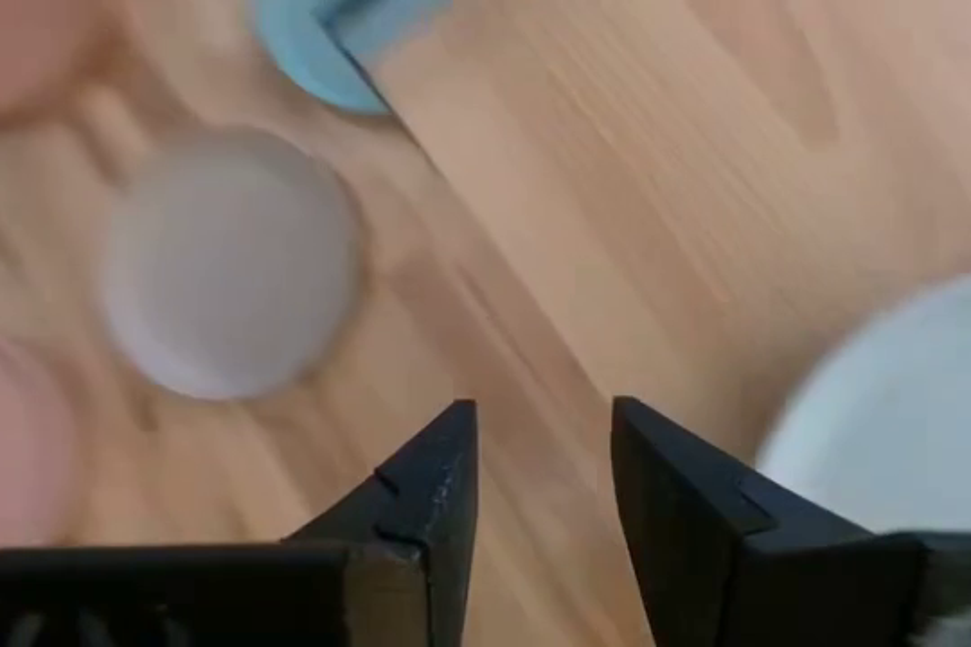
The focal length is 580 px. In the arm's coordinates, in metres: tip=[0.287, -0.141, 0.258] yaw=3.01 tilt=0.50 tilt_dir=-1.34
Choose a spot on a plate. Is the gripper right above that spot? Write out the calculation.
Plate: at (932, 414)
Going straight down, the gripper lands at: (589, 398)
Error right in the image ≈ 0.122 m
Error up in the image ≈ -0.003 m
Image right, in the arm's axes = (cos(yaw), sin(yaw)) = (cos(3.01), sin(3.01)) = (-0.991, 0.131)
Image up, in the arm's axes = (-sin(yaw), cos(yaw)) = (-0.131, -0.991)
Move = error right * image right + error up * image up = 0.122 * (-0.991, 0.131) + (-0.003) * (-0.131, -0.991) = (-0.121, 0.019) m
New position = tip + move = (0.287, -0.141) + (-0.121, 0.019) = (0.166, -0.122) m
Distance to move = sqrt((-0.121)^2 + 0.019^2) = 0.122 m
Lined up (within 0.02 m)? 0.122 >= 0.02, so no
